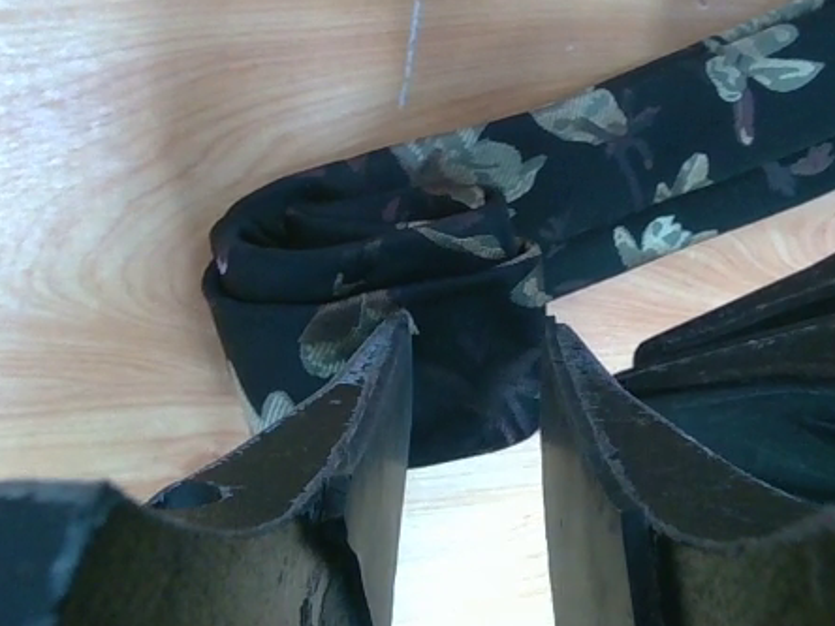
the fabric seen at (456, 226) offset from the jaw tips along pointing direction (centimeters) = 1.6
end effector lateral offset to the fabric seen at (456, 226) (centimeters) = 0.4 to the left
